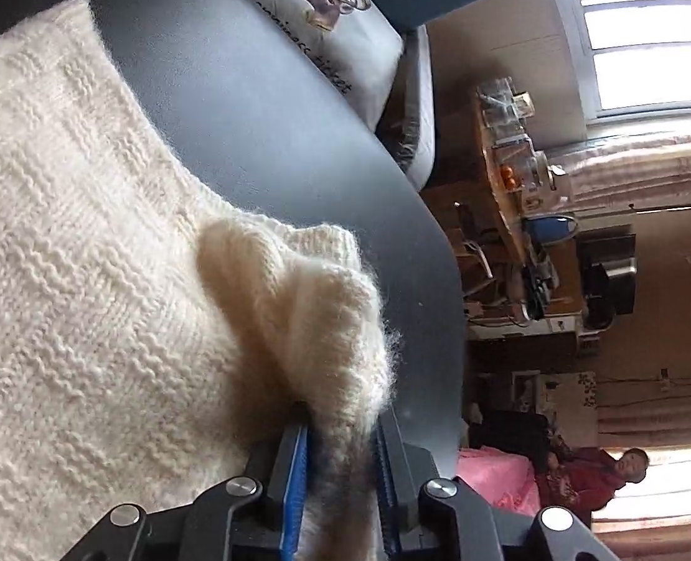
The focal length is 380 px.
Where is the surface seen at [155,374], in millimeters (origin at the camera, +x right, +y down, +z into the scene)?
(-73, 35, 131)

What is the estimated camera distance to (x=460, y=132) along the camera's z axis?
1328 millimetres

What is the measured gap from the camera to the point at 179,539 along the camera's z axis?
0.199 ft

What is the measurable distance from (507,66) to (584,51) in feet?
1.04

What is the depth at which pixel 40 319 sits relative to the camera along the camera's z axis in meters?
0.10

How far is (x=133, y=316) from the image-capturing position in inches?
5.20

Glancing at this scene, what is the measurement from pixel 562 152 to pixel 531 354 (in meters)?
1.58

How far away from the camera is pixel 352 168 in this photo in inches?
15.38

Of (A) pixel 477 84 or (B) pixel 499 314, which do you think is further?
(B) pixel 499 314

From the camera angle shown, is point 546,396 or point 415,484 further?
point 546,396

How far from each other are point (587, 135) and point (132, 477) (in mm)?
1803

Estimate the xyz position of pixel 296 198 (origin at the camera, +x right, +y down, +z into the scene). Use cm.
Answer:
(-3.9, -6.5, 29.6)

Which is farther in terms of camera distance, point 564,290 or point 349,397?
point 564,290

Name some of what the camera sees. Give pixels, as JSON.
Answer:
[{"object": "cream sweater", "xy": [9, 251]}]

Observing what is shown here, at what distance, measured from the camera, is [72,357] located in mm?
109

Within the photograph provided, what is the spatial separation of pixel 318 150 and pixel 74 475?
1.026ft

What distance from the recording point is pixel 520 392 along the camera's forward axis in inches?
94.67

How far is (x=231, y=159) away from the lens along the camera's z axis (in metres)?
0.24
